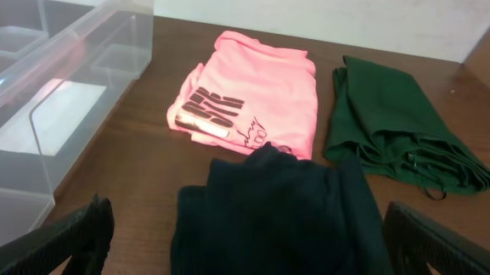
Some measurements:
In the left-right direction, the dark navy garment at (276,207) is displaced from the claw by 26 mm right.
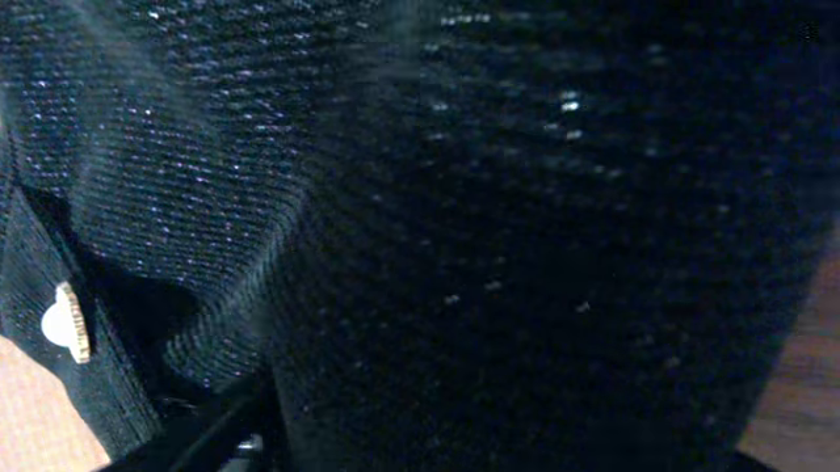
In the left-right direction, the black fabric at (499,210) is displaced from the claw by 13 mm right.
